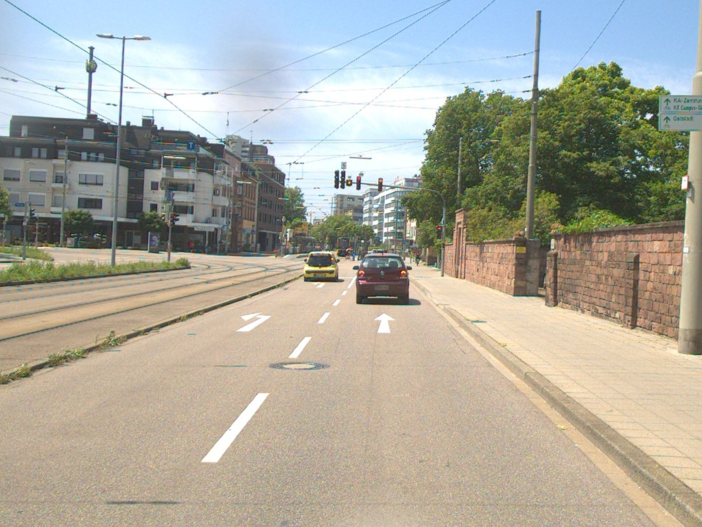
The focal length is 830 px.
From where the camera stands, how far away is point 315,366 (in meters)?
10.8

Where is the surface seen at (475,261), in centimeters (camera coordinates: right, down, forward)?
(610, -10, 4005)

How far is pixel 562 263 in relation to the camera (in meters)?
22.7

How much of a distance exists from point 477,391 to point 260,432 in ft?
9.56

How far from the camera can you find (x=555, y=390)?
838cm

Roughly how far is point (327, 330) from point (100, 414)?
8343 millimetres

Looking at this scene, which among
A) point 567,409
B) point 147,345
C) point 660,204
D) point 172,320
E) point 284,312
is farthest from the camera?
point 660,204

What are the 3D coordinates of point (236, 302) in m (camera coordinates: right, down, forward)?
(-3.31, 1.09, 24.37)

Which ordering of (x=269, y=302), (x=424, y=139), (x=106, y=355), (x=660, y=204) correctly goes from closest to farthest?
1. (x=106, y=355)
2. (x=269, y=302)
3. (x=660, y=204)
4. (x=424, y=139)

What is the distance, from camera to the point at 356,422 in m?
7.26

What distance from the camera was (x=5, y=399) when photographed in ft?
27.8

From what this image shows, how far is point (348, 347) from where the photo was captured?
12977 millimetres

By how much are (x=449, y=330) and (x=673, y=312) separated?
413 centimetres

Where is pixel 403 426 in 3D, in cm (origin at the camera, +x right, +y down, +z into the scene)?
(45, 132, 704)

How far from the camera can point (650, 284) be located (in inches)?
599

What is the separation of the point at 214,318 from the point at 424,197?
151ft

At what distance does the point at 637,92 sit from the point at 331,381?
5332cm

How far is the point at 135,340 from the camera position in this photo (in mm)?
14024

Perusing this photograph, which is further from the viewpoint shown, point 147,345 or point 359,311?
point 359,311

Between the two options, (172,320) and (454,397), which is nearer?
(454,397)

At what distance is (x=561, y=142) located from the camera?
4944 cm

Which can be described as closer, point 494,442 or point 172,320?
point 494,442

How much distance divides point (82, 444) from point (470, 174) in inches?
2248
